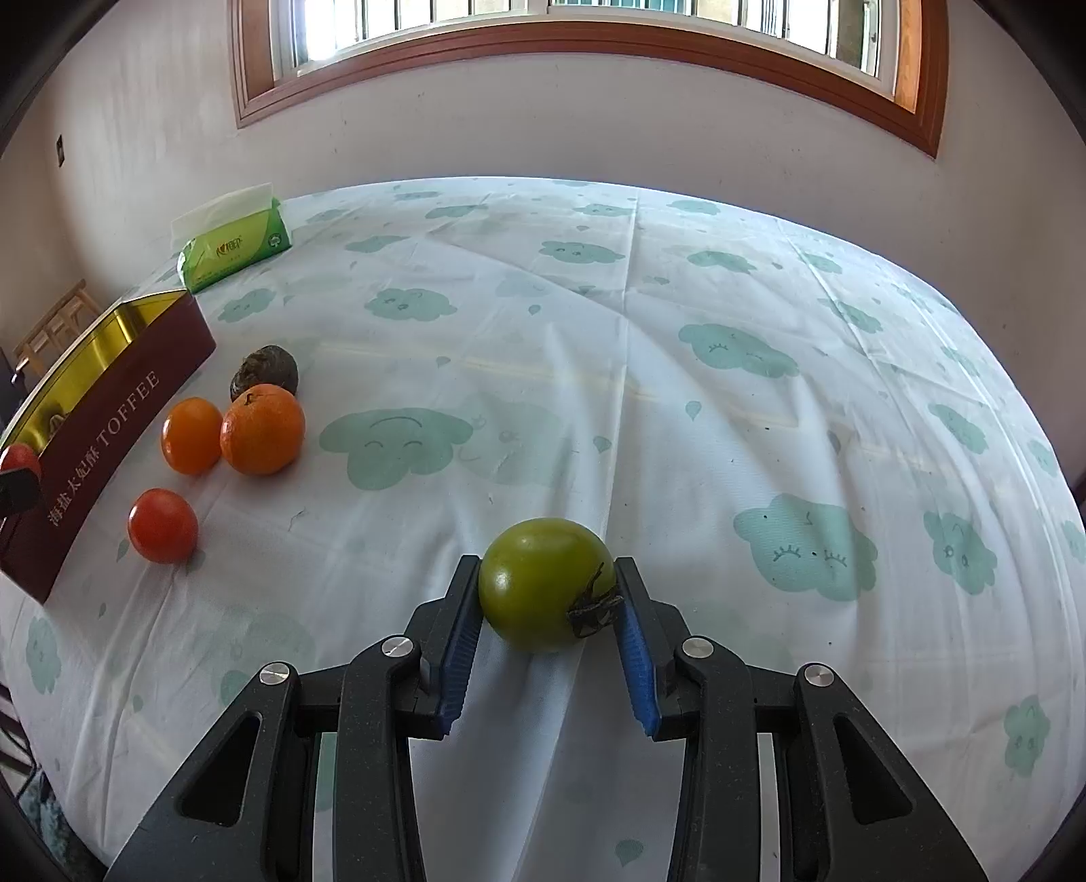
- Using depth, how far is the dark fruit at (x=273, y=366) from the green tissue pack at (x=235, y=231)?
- About 29.9 centimetres
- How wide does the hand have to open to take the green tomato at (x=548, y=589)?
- About 3.5 centimetres
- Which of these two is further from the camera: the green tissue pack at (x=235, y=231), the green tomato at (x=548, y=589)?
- The green tissue pack
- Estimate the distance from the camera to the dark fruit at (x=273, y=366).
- About 17.2 centimetres
